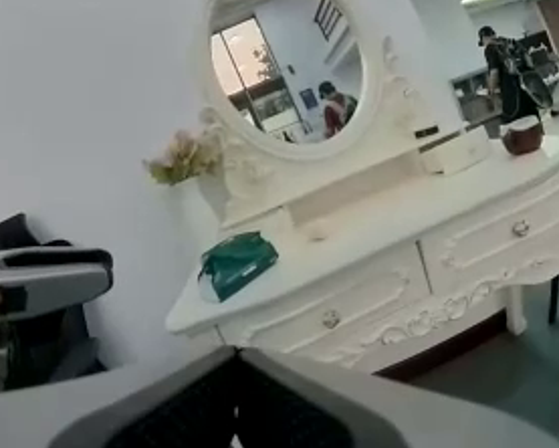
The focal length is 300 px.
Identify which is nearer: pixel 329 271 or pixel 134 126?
pixel 329 271

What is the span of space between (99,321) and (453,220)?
106.8 cm

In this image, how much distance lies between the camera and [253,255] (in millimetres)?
584

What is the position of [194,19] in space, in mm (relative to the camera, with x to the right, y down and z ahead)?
(-245, -619, 774)

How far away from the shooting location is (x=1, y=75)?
28.75 inches

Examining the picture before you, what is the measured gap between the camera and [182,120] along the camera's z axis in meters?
0.833

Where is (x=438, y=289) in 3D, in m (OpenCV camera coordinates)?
(0.311, 0.129, 0.564)

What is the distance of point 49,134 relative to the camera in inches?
31.23

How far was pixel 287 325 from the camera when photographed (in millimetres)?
535

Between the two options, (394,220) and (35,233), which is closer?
(394,220)

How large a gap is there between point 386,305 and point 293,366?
517 mm

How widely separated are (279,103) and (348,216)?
1.457 feet

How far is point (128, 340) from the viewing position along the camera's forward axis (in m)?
0.939

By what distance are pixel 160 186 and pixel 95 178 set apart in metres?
0.218

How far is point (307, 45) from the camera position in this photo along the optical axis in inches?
35.35

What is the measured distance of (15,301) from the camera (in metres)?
0.157

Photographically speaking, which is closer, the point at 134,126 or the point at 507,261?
the point at 507,261

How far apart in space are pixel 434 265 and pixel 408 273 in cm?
5.4

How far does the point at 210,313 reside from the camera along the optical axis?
52.2cm

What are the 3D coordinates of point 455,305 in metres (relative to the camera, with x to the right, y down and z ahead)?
(0.354, 0.166, 0.572)

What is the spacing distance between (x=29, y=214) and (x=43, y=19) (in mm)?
689
